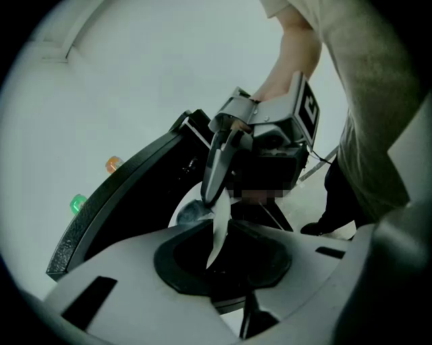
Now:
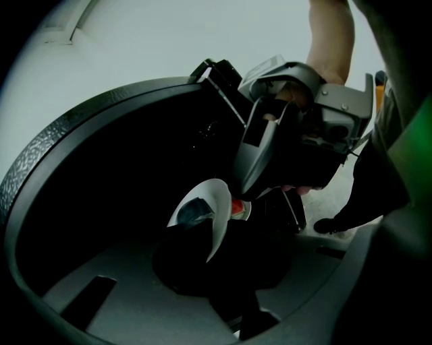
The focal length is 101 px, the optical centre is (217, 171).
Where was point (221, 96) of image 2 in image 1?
[198, 137]
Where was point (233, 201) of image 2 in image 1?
hidden
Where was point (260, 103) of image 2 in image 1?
moved
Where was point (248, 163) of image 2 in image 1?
moved
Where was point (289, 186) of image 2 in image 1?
moved
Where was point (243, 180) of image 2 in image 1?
moved
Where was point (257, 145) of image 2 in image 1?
moved
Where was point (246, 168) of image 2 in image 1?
moved
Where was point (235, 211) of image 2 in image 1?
hidden
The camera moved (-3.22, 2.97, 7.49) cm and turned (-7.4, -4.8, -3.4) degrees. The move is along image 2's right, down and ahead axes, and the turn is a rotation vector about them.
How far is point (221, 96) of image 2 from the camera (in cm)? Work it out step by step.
Same point in image 1: (198, 137)
Lens distortion: too large to triangulate
Depth by eye ≈ 19.6 cm
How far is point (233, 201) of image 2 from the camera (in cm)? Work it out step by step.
Same point in image 1: hidden, so can't triangulate
Depth by eye ≈ 32.9 cm
